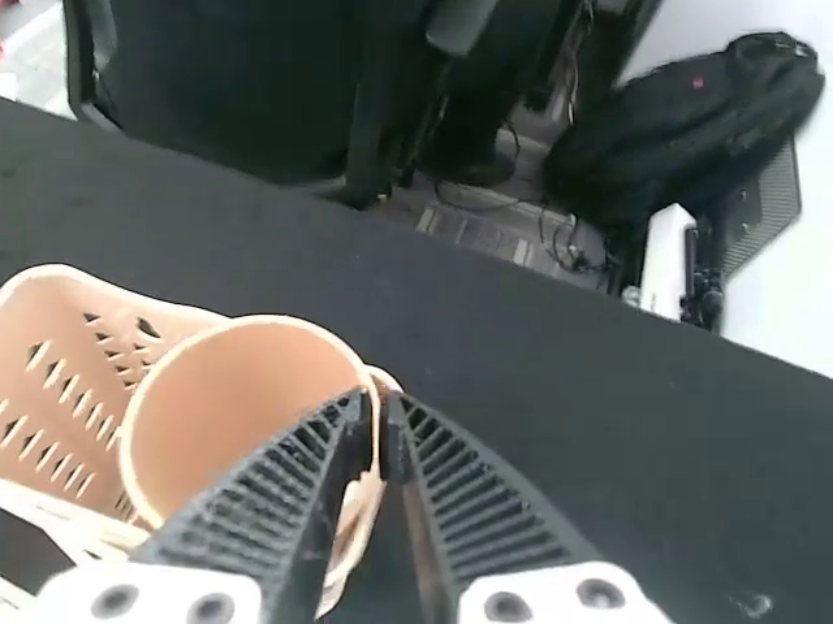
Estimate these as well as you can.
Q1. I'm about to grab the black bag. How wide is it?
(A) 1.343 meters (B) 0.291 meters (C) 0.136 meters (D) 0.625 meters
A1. B

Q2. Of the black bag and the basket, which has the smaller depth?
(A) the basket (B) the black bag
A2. A

